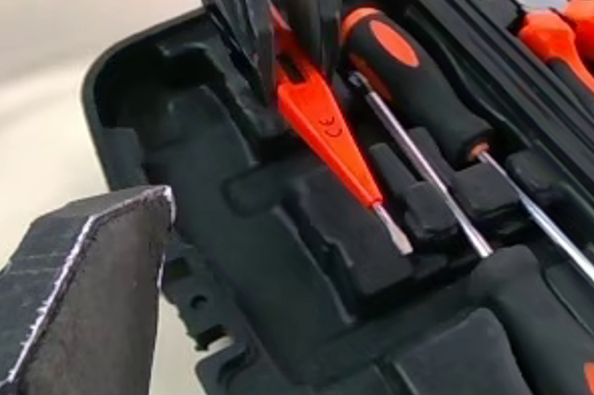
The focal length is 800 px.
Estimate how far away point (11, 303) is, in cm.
6.5
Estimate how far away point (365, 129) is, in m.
0.294
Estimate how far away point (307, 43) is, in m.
0.283
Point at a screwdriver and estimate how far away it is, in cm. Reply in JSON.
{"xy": [564, 363], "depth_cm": 22.4}
